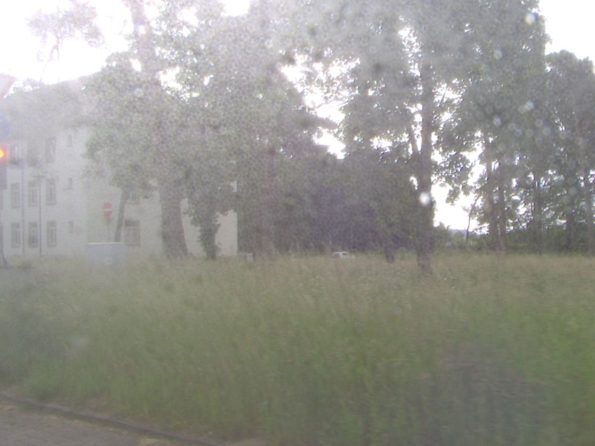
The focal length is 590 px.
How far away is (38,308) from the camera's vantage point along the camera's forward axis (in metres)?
7.40

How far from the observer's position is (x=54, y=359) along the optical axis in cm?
665

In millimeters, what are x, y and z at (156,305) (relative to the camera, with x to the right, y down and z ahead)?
(-1413, 814, 6281)

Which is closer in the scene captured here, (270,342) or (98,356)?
(270,342)

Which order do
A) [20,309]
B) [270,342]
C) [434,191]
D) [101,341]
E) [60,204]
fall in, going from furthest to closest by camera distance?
1. [60,204]
2. [434,191]
3. [20,309]
4. [101,341]
5. [270,342]

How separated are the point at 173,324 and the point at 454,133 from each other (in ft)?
63.3

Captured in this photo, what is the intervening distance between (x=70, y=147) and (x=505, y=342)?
2119 inches

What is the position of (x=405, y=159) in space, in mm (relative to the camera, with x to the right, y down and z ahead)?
(3691, -2089, 20004)

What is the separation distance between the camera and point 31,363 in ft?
21.6

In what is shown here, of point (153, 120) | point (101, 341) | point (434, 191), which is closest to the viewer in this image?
point (101, 341)

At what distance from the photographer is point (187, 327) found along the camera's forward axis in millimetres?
5500

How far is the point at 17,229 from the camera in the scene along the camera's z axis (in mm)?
59191

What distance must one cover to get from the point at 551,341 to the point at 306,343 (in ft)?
6.62

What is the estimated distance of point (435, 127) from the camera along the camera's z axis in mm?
21879

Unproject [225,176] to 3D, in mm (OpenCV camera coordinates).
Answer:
(-3016, -1936, 26634)

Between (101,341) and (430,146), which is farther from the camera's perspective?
(430,146)

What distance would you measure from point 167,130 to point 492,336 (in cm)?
1597

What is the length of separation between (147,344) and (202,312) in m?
0.62

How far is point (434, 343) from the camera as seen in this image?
185 inches

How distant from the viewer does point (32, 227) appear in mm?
57241

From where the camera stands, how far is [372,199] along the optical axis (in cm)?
2026

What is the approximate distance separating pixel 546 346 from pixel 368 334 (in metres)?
1.36

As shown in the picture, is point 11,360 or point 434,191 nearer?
point 11,360
